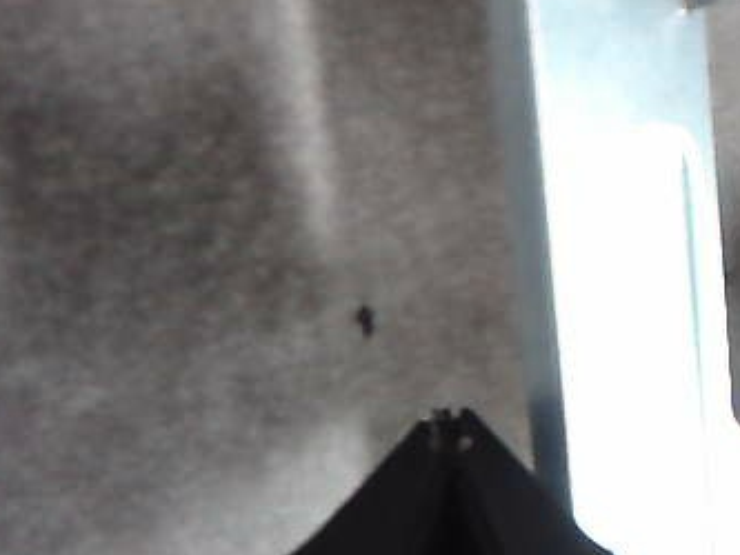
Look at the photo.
Q1. What is the distance between the camera and the point at (x=645, y=496)? Tell me briefly.
A1. Looks like 11.8 cm.

Q2. What's the range from the camera to the table near (x=56, y=152)? Tell me briefly.
A2. 11.6 cm from the camera.

Q3. how far is the point at (x=623, y=258) from the table near (x=56, y=152) in real life
Answer in a sentence.
A3. It comes to 6.5 cm.

Q4. Please determine how far apart the point at (x=634, y=65) and the point at (x=645, y=496) are. Answer in a sentence.
A4. I'd say 5.1 cm.

